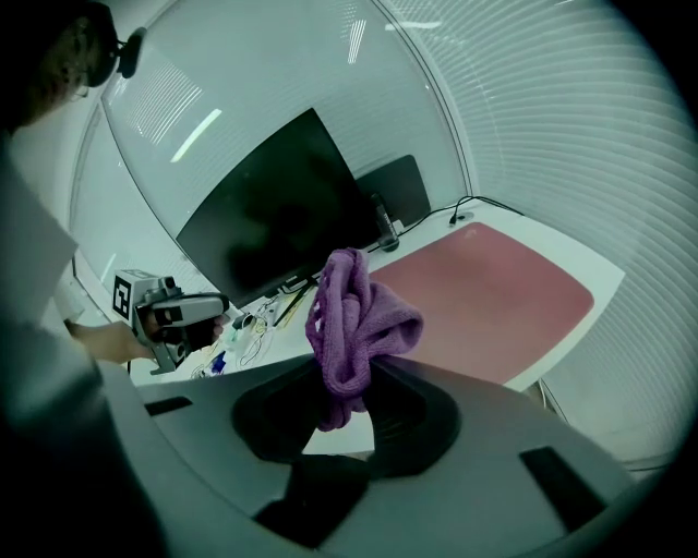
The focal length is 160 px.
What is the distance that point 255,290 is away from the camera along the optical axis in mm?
543

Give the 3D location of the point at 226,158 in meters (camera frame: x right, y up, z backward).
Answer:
(-0.443, 0.427, -0.437)

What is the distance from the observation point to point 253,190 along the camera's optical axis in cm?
36.6

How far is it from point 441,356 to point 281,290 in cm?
64.2

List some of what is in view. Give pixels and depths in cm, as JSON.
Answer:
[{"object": "purple cloth", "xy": [357, 307], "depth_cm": 10.1}]

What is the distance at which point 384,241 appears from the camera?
0.541 meters

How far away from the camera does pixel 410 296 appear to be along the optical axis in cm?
37.3

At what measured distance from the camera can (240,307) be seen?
1.938ft

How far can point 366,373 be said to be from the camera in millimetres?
83

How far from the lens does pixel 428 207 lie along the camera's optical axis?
564 millimetres

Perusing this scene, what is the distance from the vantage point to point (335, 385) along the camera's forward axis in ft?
0.263

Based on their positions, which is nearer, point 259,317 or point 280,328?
point 280,328

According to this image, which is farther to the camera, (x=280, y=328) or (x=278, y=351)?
(x=280, y=328)

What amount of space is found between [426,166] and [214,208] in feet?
2.423

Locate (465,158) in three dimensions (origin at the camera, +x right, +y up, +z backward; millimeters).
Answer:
(456, 464, -485)

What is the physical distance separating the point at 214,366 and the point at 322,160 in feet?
2.657

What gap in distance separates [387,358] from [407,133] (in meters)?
0.694

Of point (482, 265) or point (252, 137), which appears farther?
point (252, 137)
